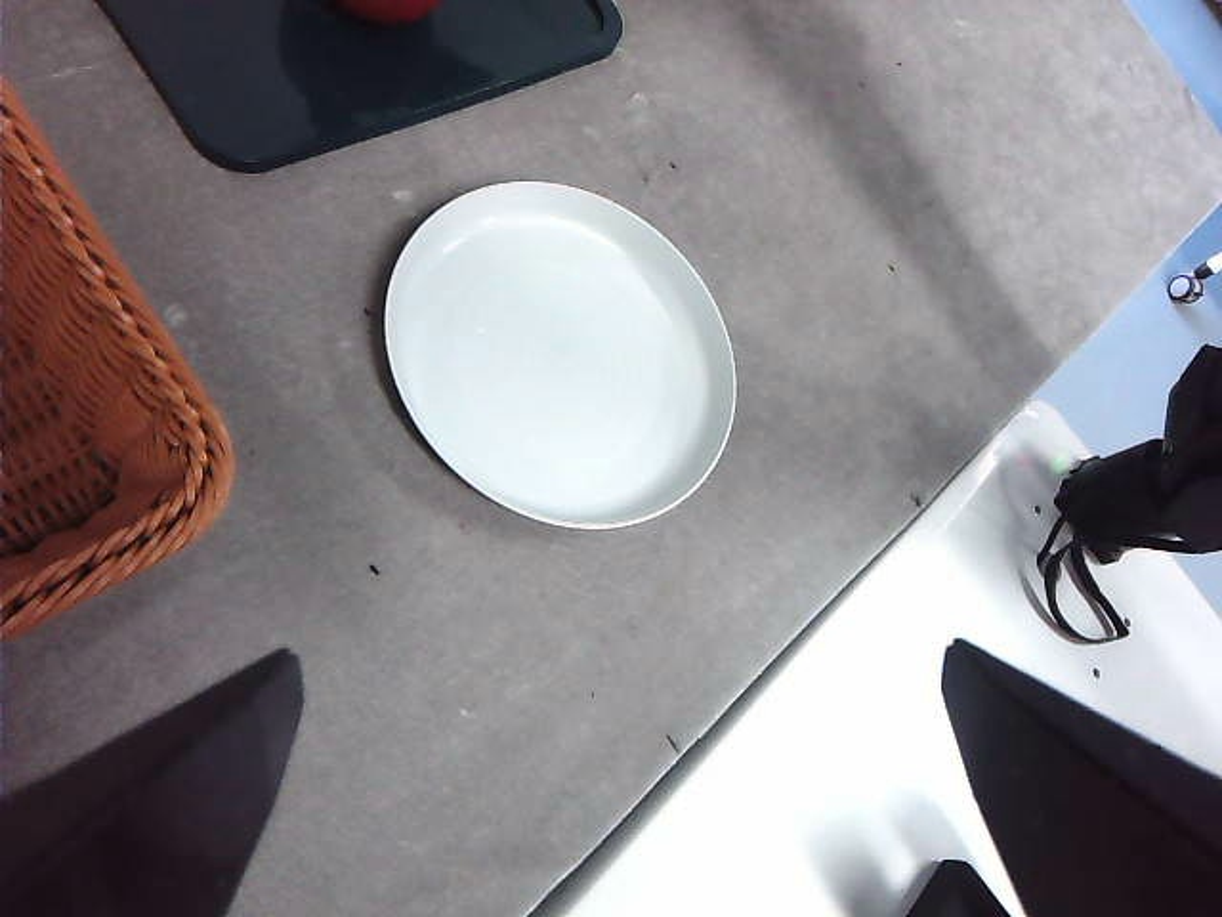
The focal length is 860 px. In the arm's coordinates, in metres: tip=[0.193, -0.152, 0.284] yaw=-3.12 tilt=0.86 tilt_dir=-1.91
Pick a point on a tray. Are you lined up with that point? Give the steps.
Tray: pixel (289, 86)
Going straight down, the gripper lands at: (380, 796)
Gap right in the image ≈ -0.082 m
Gap up in the image ≈ 0.320 m
Image right, in the arm's axes = (cos(yaw), sin(yaw)) = (cos(-3.12), sin(-3.12)) = (-1.000, -0.022)
Image up, in the arm's axes = (-sin(yaw), cos(yaw)) = (0.022, -1.000)
Move = gap right * image right + gap up * image up = -0.082 * (-1.000, -0.022) + 0.320 * (0.022, -1.000) = (0.089, -0.318) m
Goal = tip + move = (0.193, -0.152) + (0.089, -0.318) = (0.282, -0.470) m
Distance to move = sqrt(0.089^2 + (-0.318)^2) = 0.330 m
Lined up (within 0.02 m)? 0.330 >= 0.02, so no
